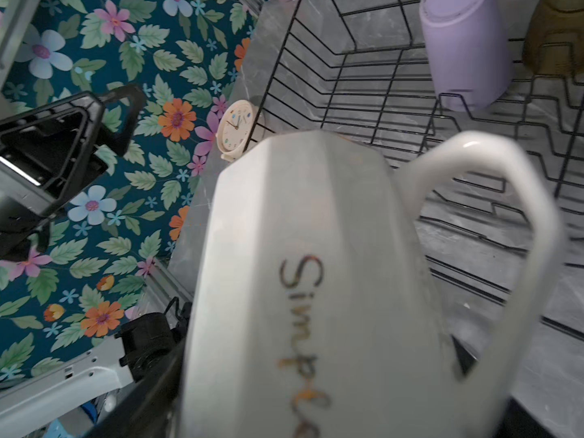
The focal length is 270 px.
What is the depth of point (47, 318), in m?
0.61
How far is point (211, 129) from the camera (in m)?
0.80
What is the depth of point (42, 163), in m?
0.20
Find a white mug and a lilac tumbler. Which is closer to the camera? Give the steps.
White mug: at (318, 354), depth ≈ 5.6 cm
Lilac tumbler: at (470, 60), depth ≈ 27.2 cm
Comparison: 5.6 < 27.2
Closer: white mug
